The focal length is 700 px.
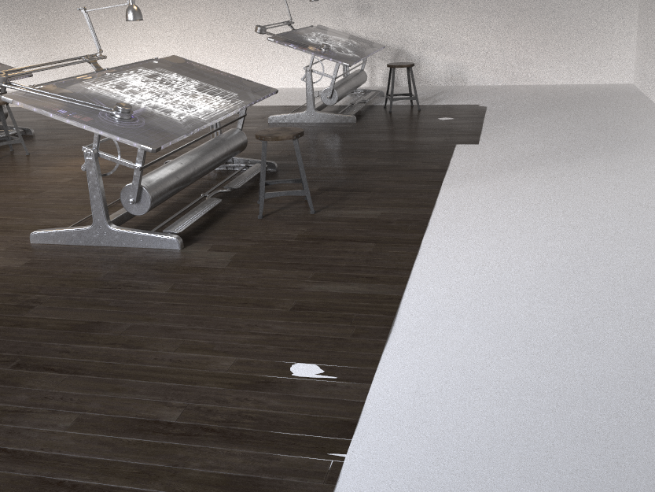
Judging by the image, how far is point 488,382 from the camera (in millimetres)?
2552

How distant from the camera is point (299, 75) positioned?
9988mm

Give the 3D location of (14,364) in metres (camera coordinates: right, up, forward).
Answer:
(-1.26, -0.48, 2.89)

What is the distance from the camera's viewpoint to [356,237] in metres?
4.05

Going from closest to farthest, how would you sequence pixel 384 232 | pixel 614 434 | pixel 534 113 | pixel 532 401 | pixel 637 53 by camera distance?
pixel 614 434 → pixel 532 401 → pixel 384 232 → pixel 534 113 → pixel 637 53

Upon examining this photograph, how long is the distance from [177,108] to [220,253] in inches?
42.1

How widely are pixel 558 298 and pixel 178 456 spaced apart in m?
1.81

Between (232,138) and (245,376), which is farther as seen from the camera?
(232,138)

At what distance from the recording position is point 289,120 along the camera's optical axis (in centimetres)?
749

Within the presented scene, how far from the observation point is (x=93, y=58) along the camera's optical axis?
4.69 meters

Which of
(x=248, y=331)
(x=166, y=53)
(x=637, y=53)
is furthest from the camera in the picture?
(x=166, y=53)

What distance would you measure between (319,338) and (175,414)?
696 millimetres

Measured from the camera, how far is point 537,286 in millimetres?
3287

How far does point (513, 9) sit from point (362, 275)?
22.0 feet

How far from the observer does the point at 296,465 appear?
86.3 inches

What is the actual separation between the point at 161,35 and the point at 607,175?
7444 millimetres

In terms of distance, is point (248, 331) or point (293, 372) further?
point (248, 331)

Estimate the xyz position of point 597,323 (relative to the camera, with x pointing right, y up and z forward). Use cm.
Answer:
(114, -33, 291)

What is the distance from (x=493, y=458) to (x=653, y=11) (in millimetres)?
7150

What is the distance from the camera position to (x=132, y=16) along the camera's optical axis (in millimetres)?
4590

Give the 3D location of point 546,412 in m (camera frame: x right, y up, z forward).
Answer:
(0.74, -0.56, 2.35)

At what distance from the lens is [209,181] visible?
539cm

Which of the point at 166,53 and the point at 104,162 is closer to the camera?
the point at 104,162
